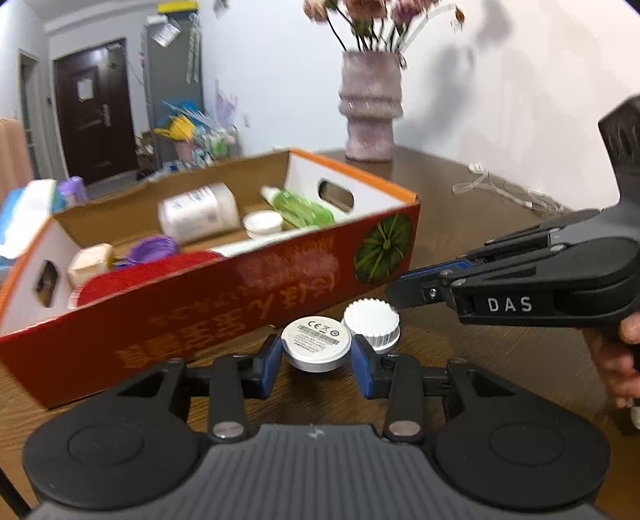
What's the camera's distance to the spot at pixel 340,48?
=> Approximately 862 mm
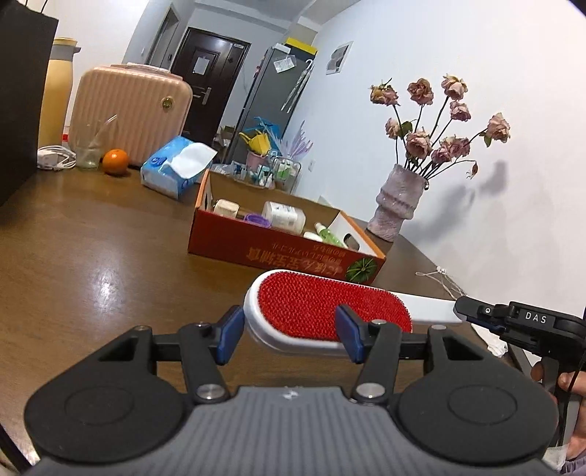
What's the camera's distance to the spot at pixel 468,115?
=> Approximately 543 mm
